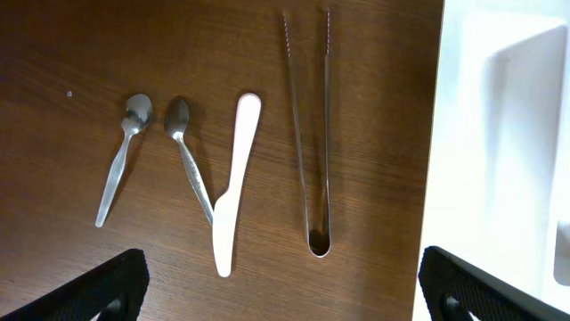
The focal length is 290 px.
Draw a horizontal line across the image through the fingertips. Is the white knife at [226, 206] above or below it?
Above
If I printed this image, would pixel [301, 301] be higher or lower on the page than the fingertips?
Lower
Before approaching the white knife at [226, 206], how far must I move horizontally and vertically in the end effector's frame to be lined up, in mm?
56 mm left and 88 mm down
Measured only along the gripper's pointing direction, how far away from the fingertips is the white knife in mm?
About 159 mm
